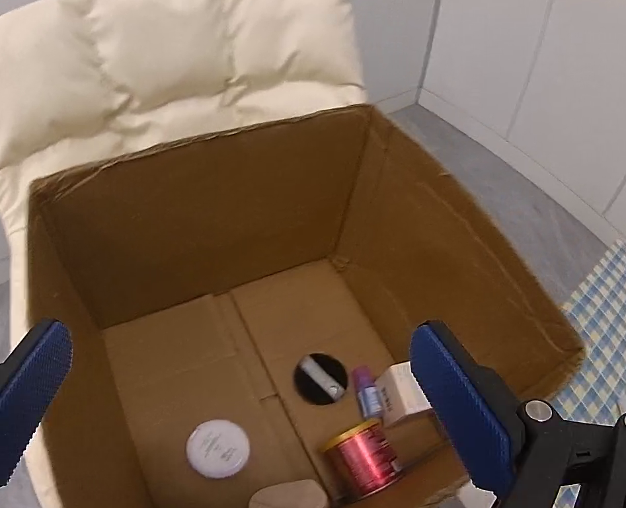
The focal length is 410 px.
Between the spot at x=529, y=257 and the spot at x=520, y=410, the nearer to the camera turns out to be the spot at x=520, y=410.
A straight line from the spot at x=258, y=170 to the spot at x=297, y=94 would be 21.9 centimetres long.
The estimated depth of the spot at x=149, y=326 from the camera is 40.3 centimetres.
